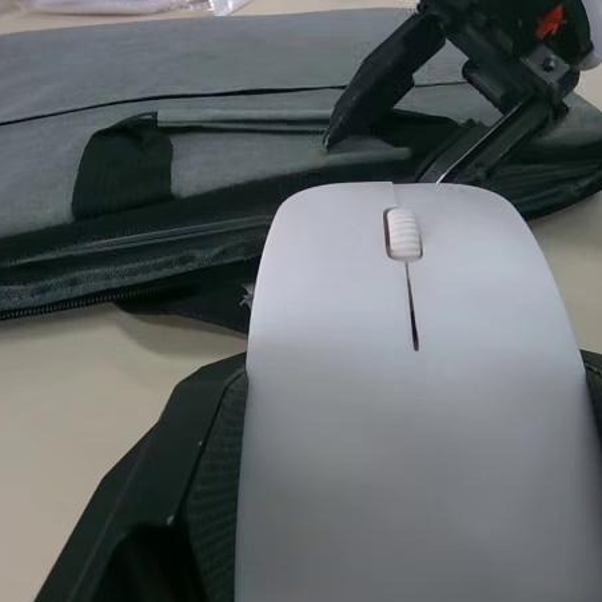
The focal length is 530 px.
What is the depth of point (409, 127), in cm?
24.0
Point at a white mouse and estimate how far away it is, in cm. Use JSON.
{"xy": [423, 494], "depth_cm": 7.3}
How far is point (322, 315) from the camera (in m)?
0.087
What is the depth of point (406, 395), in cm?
7.9
